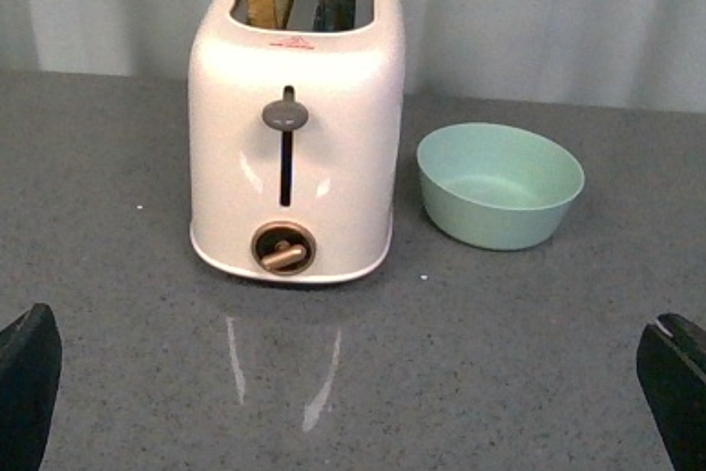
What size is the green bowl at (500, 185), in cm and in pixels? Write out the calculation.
Real span ~ 11.6 cm
Edge pixels: (422, 186), (582, 186)
Apparent span = 582 - 422 = 160 px
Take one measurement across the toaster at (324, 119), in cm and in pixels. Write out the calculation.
Real span ~ 12.1 cm
Edge pixels: (190, 119), (400, 119)
Apparent span = 400 - 190 = 210 px
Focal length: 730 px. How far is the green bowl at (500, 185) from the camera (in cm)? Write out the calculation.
Depth = focal length * real span / apparent span = 730 * 11.6 / 160 = 52.9 cm
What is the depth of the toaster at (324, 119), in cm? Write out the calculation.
Depth = focal length * real span / apparent span = 730 * 12.1 / 210 = 42.1 cm
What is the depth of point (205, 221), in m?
0.457
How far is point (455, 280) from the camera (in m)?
0.491
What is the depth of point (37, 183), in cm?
58.7
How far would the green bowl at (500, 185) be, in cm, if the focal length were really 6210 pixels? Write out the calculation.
Depth = focal length * real span / apparent span = 6210 * 11.6 / 160 = 450.2 cm
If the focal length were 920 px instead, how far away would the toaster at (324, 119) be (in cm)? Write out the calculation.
Depth = focal length * real span / apparent span = 920 * 12.1 / 210 = 53.0 cm
